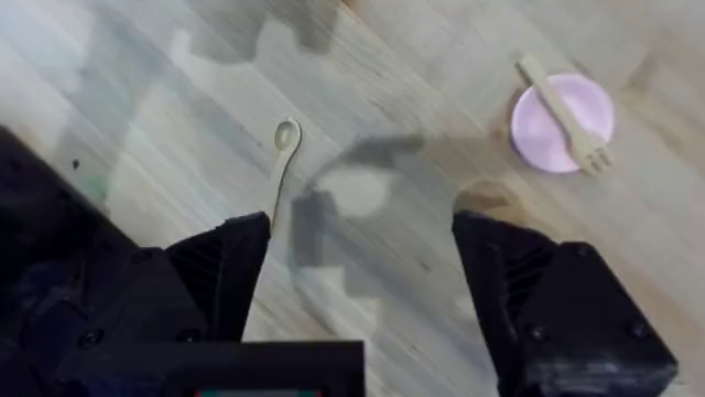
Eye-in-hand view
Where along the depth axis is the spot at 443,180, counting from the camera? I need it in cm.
35
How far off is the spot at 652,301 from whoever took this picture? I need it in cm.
35
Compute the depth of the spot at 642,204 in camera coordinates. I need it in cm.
34
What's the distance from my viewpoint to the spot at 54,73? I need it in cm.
37
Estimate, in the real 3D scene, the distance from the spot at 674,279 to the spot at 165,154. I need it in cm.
46
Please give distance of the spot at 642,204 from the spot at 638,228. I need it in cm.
2
